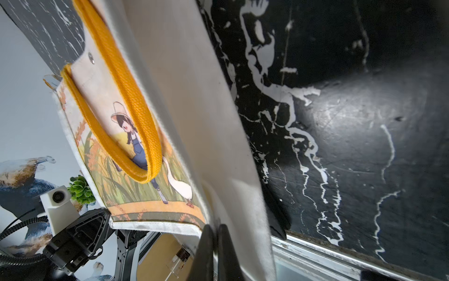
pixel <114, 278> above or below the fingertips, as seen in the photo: Below.
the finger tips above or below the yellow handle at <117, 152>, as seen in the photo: Below.
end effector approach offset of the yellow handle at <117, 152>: 9.9 cm.
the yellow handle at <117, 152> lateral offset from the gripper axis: Left: 12.1 cm.
